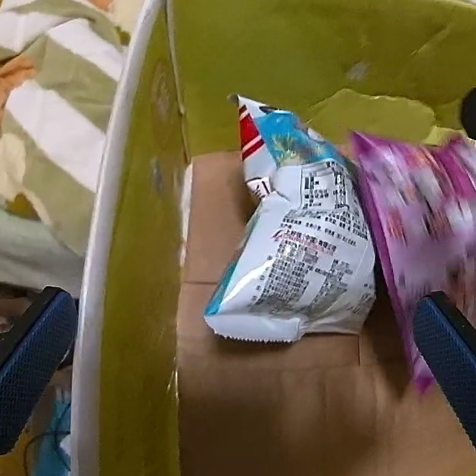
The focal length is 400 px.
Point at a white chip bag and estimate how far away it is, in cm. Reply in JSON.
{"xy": [300, 273], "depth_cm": 17.1}
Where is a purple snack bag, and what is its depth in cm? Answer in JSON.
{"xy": [437, 206], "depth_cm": 17.9}
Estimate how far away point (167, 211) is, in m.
0.213
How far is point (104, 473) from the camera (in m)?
0.095
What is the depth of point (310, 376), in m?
0.214
